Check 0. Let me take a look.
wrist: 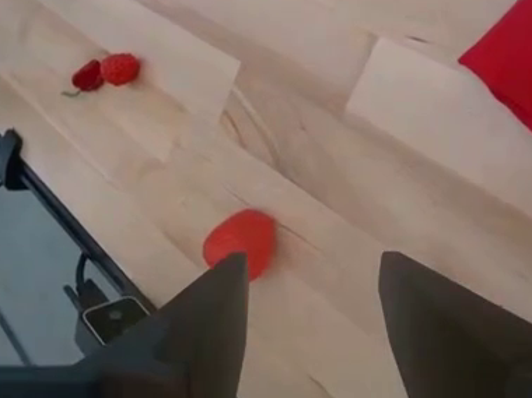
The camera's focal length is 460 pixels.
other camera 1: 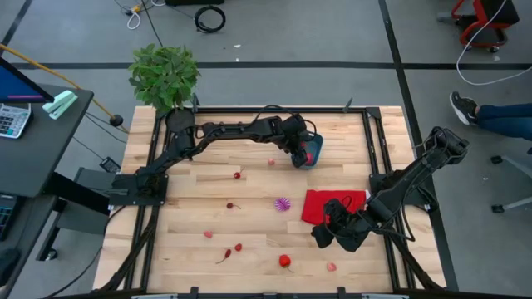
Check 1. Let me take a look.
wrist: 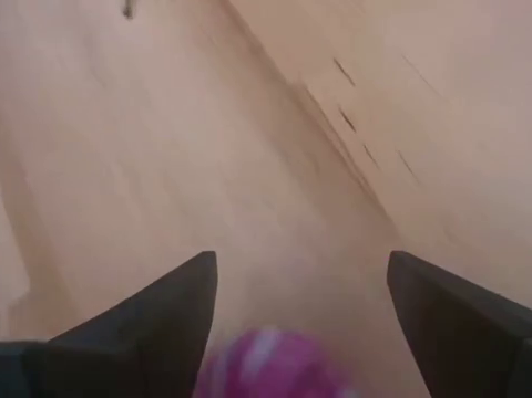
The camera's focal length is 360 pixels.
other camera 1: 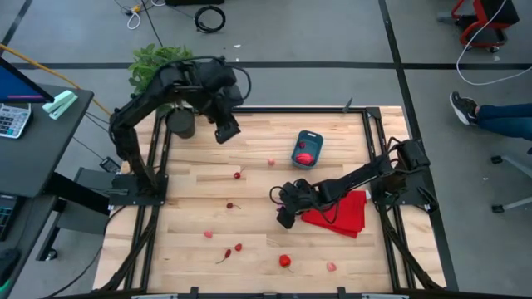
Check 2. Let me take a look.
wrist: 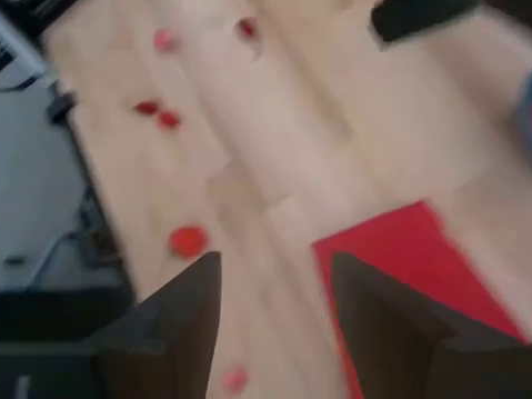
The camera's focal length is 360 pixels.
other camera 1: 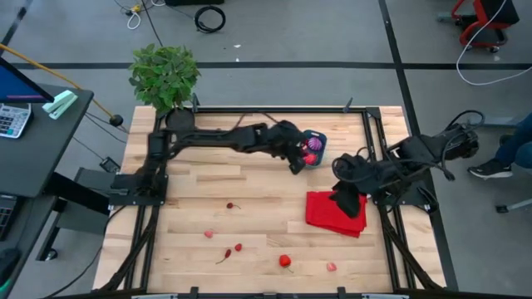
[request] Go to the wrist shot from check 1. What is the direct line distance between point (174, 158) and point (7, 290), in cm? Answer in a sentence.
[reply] The distance from point (174, 158) to point (7, 290) is 9.5 centimeters.
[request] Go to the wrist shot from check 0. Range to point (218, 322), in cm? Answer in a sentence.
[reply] Relative to the camera, point (218, 322) sits at a depth of 7.2 centimeters.
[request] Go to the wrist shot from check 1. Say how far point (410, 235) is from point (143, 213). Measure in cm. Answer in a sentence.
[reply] The straight-line distance between point (410, 235) and point (143, 213) is 10.6 centimeters.
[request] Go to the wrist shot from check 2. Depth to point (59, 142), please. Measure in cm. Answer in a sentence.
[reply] Point (59, 142) appears at a camera distance of 162.4 centimeters.
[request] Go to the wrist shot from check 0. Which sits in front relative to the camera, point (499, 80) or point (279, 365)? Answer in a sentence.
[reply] In the depth comparison of point (499, 80) and point (279, 365), the closer one is point (499, 80).
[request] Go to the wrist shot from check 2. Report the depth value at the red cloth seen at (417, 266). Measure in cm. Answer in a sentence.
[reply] Along the camera's viewing axis, the red cloth seen at (417, 266) is 34.9 centimeters out.
